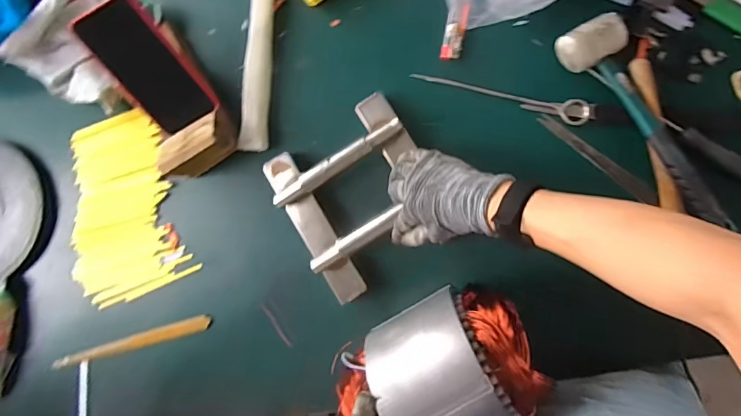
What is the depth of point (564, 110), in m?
0.567
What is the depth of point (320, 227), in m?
0.528
